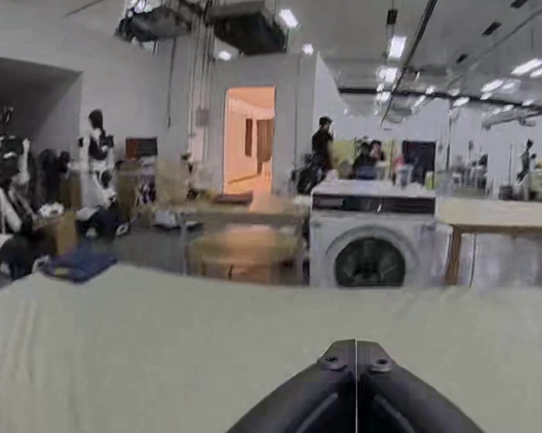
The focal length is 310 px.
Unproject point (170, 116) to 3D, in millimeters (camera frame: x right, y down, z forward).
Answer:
(-2119, -1974, 6070)

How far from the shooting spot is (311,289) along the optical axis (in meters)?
1.051

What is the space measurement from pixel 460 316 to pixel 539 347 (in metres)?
0.251

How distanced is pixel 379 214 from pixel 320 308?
0.612 metres

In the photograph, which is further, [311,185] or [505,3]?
[505,3]

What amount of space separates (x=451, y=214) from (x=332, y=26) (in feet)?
27.379

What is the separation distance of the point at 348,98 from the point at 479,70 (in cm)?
379.1

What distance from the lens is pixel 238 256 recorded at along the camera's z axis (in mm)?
1824

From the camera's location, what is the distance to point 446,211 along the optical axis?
1419 millimetres

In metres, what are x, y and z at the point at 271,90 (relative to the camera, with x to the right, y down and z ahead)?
(-0.072, -2.629, 6.307)

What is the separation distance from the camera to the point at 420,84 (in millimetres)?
7034

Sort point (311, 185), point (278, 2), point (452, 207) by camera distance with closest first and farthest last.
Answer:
point (452, 207) → point (311, 185) → point (278, 2)

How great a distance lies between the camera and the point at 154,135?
19.586ft

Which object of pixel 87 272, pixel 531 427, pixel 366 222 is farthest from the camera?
pixel 366 222

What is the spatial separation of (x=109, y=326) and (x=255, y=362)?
0.436 m

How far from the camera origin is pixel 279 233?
2.299m

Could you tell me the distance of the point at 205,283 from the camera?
112.8 cm

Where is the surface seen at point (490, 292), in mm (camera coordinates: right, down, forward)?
(719, 271, 848)

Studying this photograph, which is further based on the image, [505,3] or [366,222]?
[505,3]

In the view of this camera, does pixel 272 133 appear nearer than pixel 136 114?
No

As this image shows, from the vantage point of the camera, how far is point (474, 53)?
645.4 cm

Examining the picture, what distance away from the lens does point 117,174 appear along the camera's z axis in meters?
4.459

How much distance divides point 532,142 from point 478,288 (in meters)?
6.042
